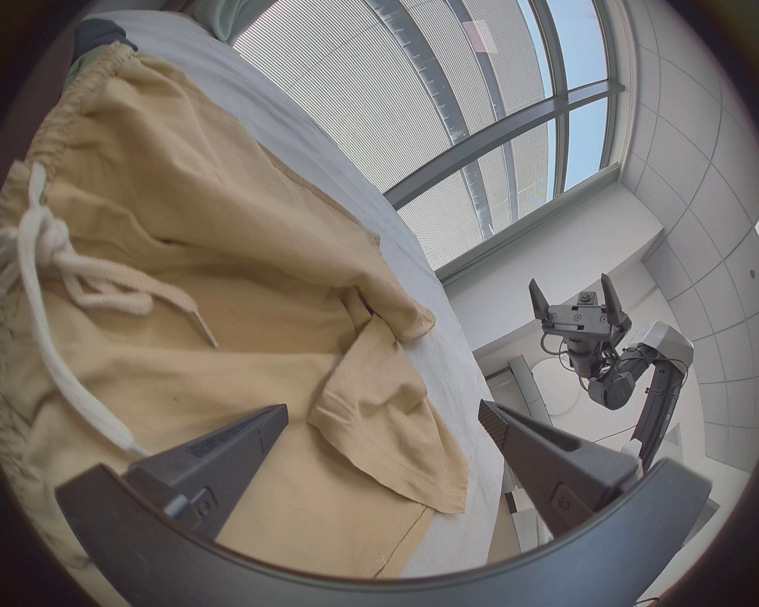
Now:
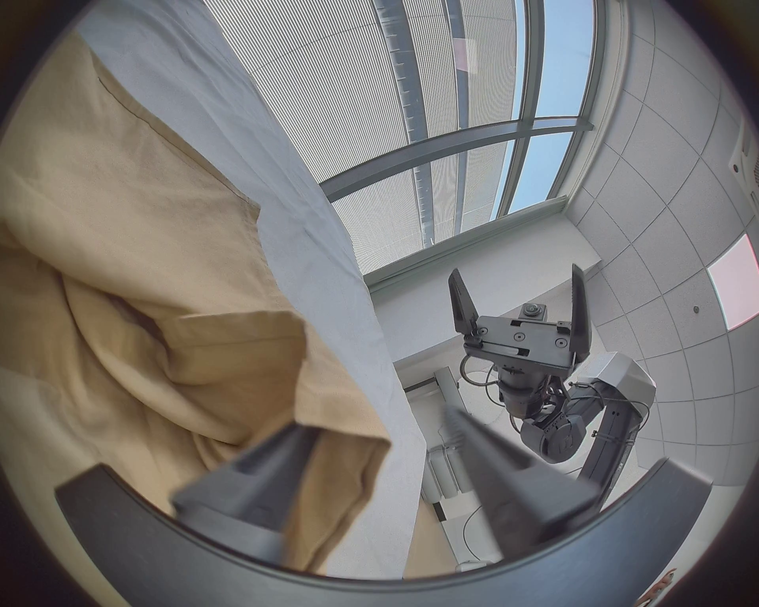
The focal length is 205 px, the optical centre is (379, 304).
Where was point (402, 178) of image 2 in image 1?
[454, 178]
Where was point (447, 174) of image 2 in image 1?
[495, 163]
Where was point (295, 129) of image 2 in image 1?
[353, 153]
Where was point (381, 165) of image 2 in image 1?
[435, 169]
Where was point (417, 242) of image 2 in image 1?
[478, 233]
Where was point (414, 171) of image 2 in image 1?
[463, 169]
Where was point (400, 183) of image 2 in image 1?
[453, 183]
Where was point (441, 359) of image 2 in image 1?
[515, 348]
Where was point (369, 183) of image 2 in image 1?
[428, 188]
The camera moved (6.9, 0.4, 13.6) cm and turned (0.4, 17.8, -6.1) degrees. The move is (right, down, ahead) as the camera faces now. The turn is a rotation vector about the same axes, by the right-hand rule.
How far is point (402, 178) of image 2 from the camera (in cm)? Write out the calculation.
In image 1: (454, 178)
Lens distortion: too large to triangulate
Depth ≈ 124.8 cm
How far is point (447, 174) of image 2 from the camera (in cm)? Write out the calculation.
In image 1: (495, 163)
Lens distortion: too large to triangulate
Depth ≈ 131.9 cm
